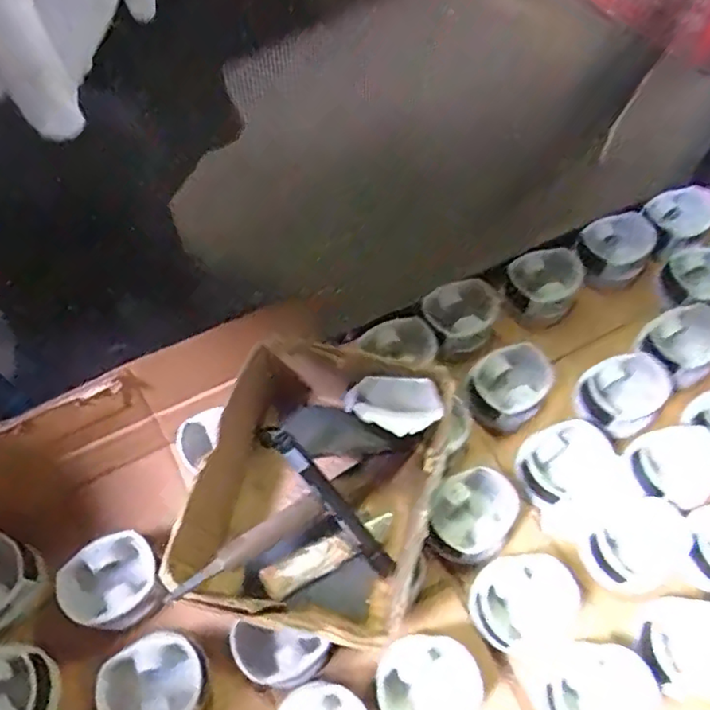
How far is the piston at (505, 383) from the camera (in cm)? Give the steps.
Edge pixels: (510, 344), (510, 433)
Physical size ≈ 8.9 cm
Apparent size = 433 − 344 = 89 px
Focal length ≈ 620 px
Depth = focal length × physical size / apparent size = 620 × 8.9 / 89 = 62.0 cm
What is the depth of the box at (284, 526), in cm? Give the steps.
Edge pixels: (351, 344), (279, 622)
Physical size ≈ 23.2 cm
Apparent size = √((351 − 279)² + (622 − 344)²) = 287 px
Depth = focal length × physical size / apparent size = 620 × 23.2 / 287 = 50.1 cm
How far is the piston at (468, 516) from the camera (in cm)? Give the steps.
Edge pixels: (474, 466), (474, 565)
Physical size ≈ 8.9 cm
Apparent size = 565 − 466 = 99 px
Depth = focal length × physical size / apparent size = 620 × 8.9 / 99 = 55.7 cm
